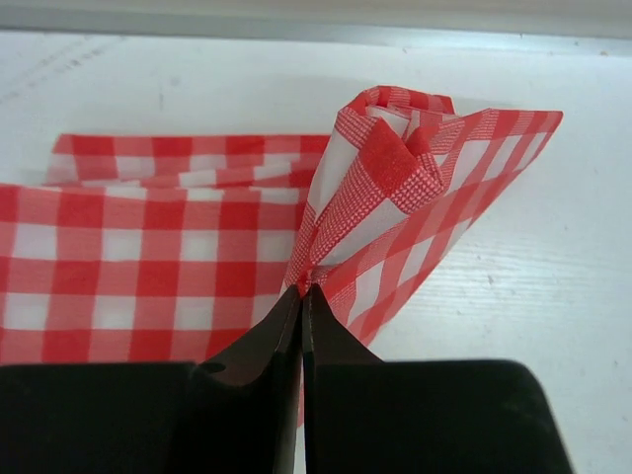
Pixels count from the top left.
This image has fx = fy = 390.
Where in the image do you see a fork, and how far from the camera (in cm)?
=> not in view
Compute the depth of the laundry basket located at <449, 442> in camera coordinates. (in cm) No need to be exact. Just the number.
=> no laundry basket visible
Where in the image do you see the fabric, and how far from the camera (in cm)?
=> <302, 288>, 13 centimeters
